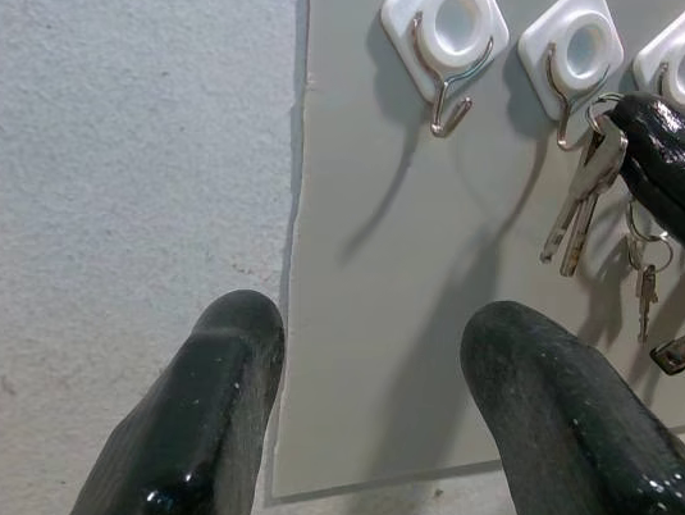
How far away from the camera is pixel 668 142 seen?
0.178 meters

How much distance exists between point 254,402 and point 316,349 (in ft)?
0.475

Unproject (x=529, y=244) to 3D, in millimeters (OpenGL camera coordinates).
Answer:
(86, 6, -240)

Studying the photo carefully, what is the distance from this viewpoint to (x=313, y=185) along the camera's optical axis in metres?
0.199

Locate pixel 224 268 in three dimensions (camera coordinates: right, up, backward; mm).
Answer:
(-45, -4, -196)

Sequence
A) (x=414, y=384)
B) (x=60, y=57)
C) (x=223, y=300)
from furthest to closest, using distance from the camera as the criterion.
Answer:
(x=414, y=384) → (x=60, y=57) → (x=223, y=300)

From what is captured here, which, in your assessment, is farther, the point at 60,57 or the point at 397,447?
the point at 397,447

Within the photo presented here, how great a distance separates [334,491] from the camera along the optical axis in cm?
24.3

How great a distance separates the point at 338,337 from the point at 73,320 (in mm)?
102

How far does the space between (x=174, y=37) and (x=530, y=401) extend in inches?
6.11

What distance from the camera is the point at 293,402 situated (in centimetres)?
22.1

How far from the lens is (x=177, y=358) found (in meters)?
0.072

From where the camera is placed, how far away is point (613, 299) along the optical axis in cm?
26.7

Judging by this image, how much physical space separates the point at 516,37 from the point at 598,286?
0.129 meters

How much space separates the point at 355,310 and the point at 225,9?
122mm

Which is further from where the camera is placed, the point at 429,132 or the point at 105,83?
the point at 429,132

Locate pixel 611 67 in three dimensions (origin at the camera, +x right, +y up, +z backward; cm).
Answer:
(11.6, 8.2, -22.6)

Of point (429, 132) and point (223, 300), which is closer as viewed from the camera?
point (223, 300)

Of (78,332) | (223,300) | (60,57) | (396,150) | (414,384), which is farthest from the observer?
(414,384)

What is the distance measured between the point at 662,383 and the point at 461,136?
20.3cm

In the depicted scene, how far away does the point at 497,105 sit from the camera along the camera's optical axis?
0.215 m

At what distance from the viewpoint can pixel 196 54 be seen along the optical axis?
6.82 inches

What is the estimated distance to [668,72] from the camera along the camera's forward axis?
232 millimetres
